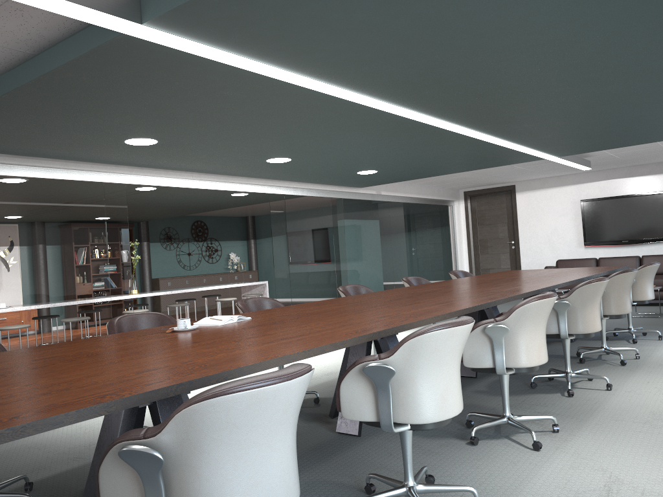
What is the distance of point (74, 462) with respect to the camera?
10.3ft

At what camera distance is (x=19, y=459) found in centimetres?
324

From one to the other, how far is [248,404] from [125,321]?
2341 mm

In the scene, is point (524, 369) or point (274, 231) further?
point (274, 231)

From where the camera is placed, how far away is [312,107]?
12.6 feet

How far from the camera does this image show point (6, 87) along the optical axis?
10.3 feet

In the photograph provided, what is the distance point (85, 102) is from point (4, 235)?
1.97 m

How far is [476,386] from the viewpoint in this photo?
4.22 m

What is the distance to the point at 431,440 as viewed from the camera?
309 centimetres

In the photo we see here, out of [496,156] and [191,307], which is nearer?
[496,156]

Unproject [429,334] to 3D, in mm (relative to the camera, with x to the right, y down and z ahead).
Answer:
(343, 302, 2008)

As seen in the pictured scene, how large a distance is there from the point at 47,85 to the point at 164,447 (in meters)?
2.47

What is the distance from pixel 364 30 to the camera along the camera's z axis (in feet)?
8.52

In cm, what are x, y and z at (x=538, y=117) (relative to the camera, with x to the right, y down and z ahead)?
(167, -106, 462)

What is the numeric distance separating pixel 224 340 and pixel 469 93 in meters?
2.40

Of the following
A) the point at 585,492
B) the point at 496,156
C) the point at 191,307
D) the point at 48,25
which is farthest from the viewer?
the point at 191,307

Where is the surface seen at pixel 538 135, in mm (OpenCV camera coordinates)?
(1946, -1063, 5402)

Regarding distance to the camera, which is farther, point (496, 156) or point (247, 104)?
point (496, 156)

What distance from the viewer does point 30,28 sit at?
2710 millimetres

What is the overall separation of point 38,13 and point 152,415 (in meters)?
1.84

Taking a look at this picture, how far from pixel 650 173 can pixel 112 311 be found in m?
8.47

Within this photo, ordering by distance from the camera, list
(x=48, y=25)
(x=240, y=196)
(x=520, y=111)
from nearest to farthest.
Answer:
(x=48, y=25), (x=520, y=111), (x=240, y=196)

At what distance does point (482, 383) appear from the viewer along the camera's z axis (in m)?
4.31
